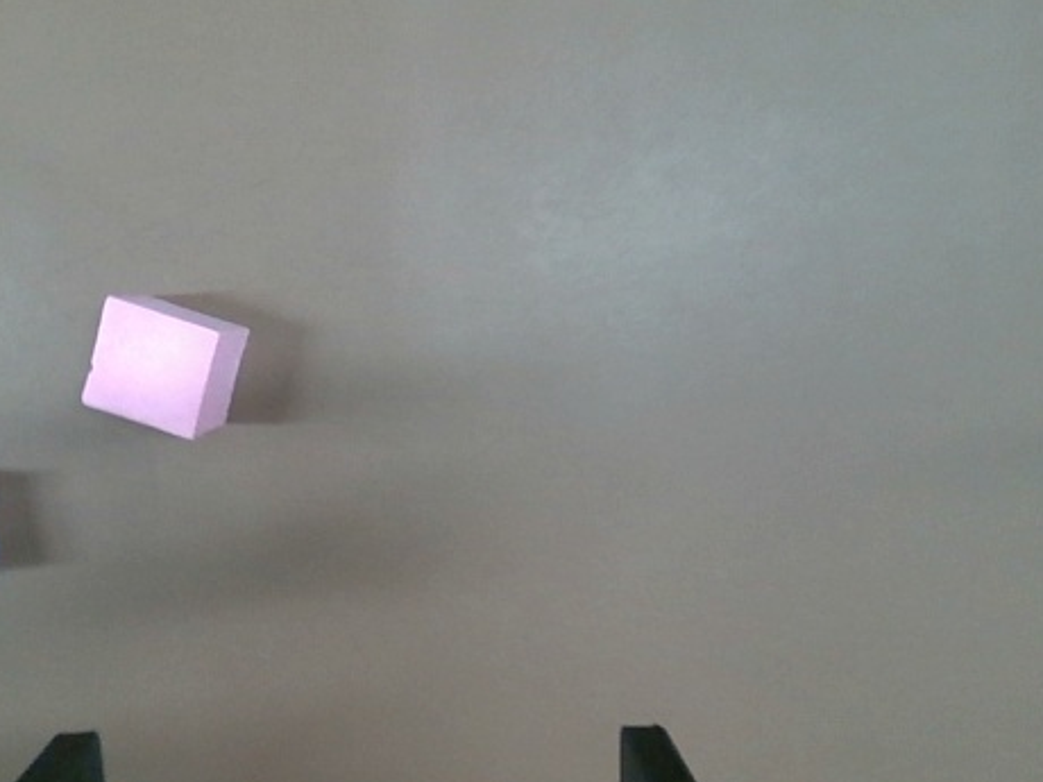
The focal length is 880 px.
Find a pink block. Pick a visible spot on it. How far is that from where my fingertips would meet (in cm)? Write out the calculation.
Where the fingertips would meet: pixel (365, 740), depth ≈ 16.4 cm
Pink block: pixel (162, 366), depth ≈ 45.7 cm
Forward = object depth - fingertip depth = 45.7 - 16.4 = 29.3 cm
Right of the fingertips ≈ -12.5 cm
Down from the fingertips ≈ -8.8 cm
Straight-line distance = √(forward² + right² + down²) = √(29.3² + (-12.5)² + (-8.8)²) = 33.0 cm
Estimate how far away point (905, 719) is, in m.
0.517
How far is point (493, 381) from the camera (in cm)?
50.7
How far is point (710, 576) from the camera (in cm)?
51.4
